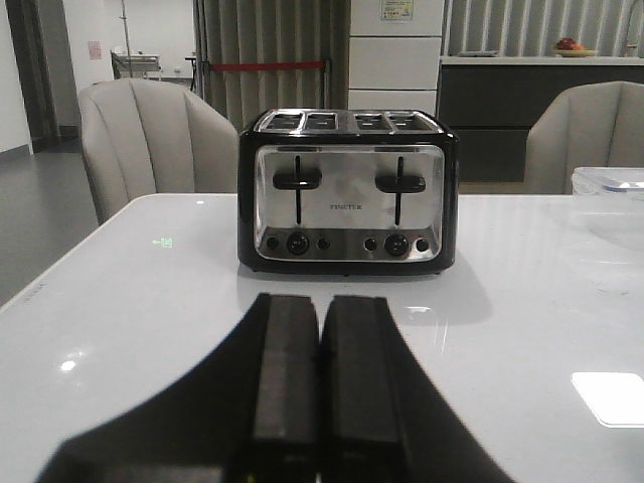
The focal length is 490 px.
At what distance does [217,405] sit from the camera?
0.242 feet

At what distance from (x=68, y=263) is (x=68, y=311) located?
0.13 meters

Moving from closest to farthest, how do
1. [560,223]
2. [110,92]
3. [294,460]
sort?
[294,460] < [560,223] < [110,92]

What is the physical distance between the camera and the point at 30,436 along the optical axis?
13.83 inches

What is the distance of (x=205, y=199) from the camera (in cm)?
89.1

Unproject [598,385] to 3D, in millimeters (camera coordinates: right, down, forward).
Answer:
(226, 137, 409)

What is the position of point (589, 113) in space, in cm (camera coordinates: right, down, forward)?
(86.2, -34.3, 161.2)

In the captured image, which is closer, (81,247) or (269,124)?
(269,124)

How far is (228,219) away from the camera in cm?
79.2

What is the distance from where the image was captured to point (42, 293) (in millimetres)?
554

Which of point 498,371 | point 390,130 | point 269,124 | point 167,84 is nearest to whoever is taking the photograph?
point 498,371

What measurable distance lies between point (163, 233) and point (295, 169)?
11.17 inches

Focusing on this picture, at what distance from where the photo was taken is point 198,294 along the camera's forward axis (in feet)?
1.82

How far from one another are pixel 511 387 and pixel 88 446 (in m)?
0.40

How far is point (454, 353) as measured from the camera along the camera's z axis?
1.468ft

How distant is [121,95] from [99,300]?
1080 mm

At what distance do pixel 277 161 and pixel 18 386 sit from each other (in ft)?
1.03

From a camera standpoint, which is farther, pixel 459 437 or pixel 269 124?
pixel 269 124

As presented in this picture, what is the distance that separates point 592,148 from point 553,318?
132.6 cm

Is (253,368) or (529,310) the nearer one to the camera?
(253,368)

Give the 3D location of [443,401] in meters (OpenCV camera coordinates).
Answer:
(0.019, 0.029, 0.080)

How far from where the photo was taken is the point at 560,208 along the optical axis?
853mm

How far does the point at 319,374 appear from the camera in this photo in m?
0.09
